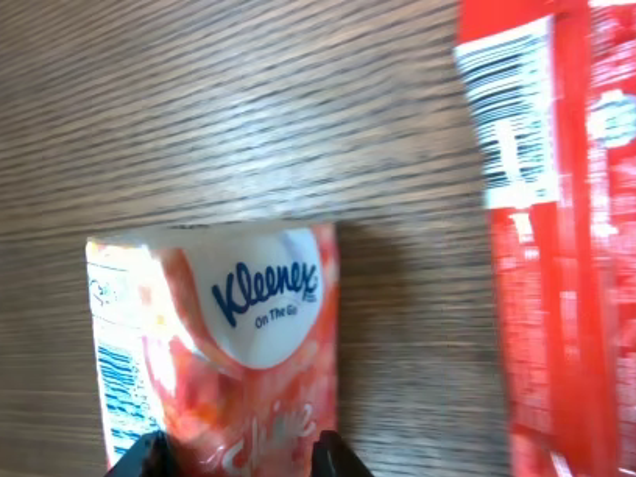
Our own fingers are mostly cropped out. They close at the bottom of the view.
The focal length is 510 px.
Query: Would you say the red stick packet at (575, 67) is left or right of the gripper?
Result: Right.
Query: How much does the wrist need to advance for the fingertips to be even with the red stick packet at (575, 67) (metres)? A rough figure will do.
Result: About 0.02 metres.
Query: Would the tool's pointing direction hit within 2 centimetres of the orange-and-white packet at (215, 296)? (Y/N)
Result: N.
